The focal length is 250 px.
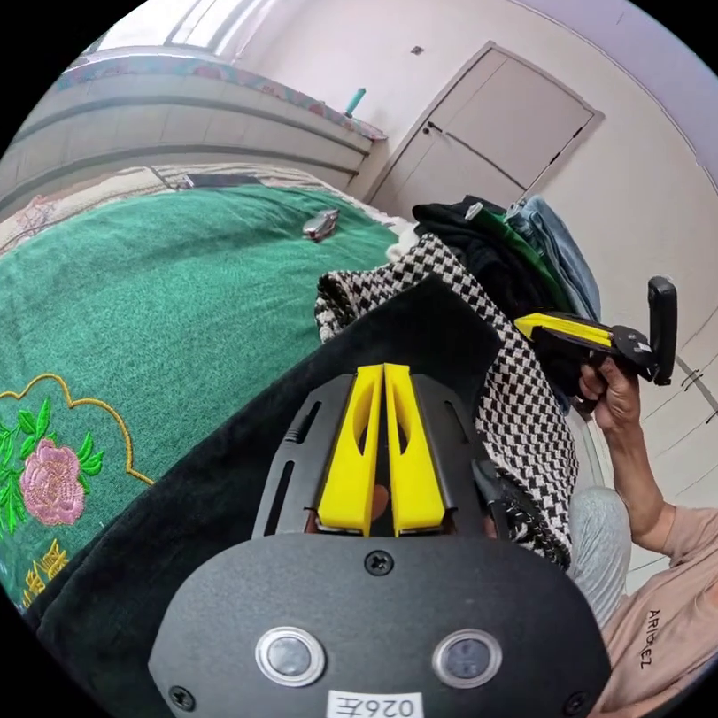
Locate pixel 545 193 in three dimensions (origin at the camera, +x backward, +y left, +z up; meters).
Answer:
(-1.367, -1.432, 1.357)

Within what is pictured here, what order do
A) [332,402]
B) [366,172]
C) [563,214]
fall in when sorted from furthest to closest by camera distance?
[366,172], [563,214], [332,402]

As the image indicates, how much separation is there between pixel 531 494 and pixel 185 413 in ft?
1.06

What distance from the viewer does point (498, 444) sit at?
25.2 centimetres

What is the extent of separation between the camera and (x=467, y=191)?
5.284 feet

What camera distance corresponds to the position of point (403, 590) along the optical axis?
0.04m

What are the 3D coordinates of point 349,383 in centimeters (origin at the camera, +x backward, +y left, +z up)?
(-10.8, 0.4, -1.1)

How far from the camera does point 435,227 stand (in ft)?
1.36

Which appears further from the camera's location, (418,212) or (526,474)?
(418,212)

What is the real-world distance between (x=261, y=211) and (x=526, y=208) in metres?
0.50

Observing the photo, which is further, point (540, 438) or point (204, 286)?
point (540, 438)

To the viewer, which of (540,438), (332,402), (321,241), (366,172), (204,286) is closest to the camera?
(332,402)

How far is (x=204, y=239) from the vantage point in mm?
276

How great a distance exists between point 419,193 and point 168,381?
2.21 meters

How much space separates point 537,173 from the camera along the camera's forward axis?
131.0 centimetres

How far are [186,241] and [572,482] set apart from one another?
2.175ft

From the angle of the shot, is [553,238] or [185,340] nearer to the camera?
[185,340]

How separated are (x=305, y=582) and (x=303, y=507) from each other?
2.3cm

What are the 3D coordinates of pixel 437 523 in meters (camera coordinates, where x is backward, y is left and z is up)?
(-0.057, -0.021, -0.046)

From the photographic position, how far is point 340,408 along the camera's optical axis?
9.5cm

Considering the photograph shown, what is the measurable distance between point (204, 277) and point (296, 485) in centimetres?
26.4

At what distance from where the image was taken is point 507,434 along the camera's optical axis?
274mm

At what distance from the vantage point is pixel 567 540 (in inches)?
6.88
